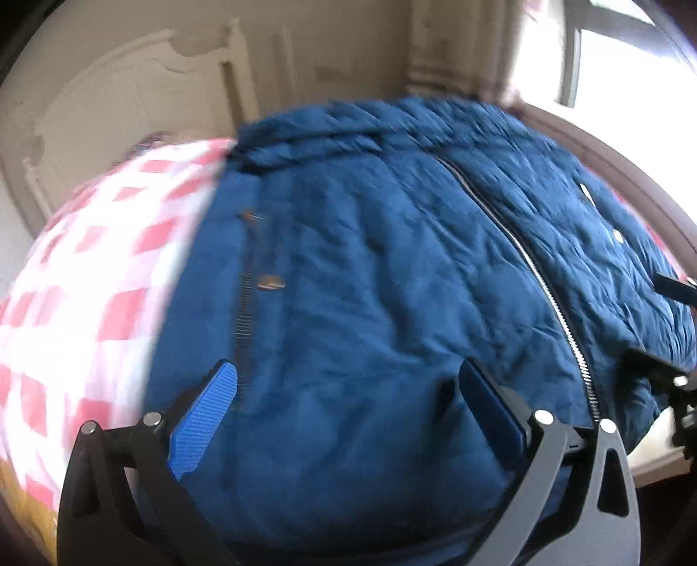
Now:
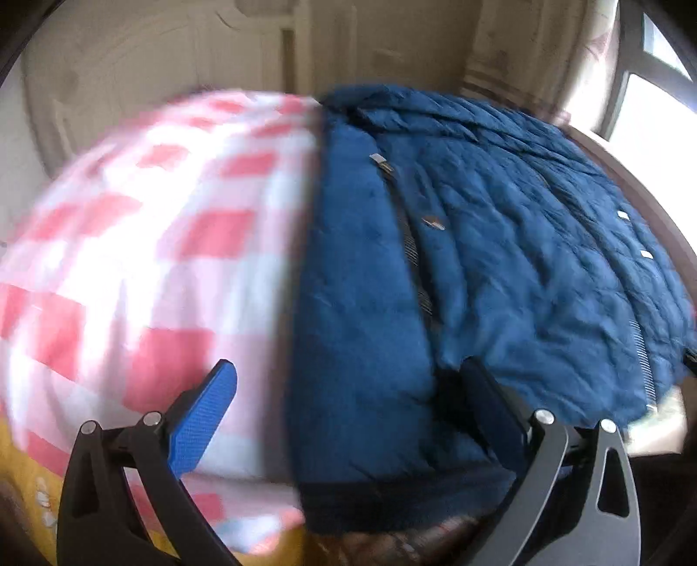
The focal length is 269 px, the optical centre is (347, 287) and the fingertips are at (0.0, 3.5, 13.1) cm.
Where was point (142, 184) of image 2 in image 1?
[72, 273]
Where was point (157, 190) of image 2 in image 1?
[83, 277]
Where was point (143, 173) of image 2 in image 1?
[73, 262]
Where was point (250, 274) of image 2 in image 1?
[135, 353]
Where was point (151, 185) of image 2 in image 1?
[79, 272]
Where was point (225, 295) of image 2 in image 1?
[119, 373]
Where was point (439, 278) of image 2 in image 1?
[254, 354]
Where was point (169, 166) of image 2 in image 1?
[93, 251]
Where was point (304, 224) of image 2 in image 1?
[171, 301]
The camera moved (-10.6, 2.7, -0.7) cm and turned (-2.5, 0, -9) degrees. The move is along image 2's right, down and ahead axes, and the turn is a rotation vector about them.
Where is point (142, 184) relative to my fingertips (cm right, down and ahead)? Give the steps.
In image 1: (72, 273)
Lens distortion: too large to triangulate
Estimated depth ≈ 19.0 cm
Right of the camera ≈ -20.0 cm
Down from the camera ≈ -10.0 cm
Offset = (right, down, depth) - fingertips = (-20.0, -10.0, 19.0) - (0.0, 3.5, 13.1) = (-20.0, -13.5, 5.9) cm
Between the fingers? no
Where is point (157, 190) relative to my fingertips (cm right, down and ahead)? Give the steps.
In image 1: (83, 277)
Lens distortion: too large to triangulate
Estimated depth ≈ 19.9 cm
Right of the camera ≈ -18.3 cm
Down from the camera ≈ -9.3 cm
Offset = (right, down, depth) - fingertips = (-18.3, -9.3, 19.9) - (0.0, 3.5, 13.1) = (-18.3, -12.8, 6.8) cm
Between the fingers? no
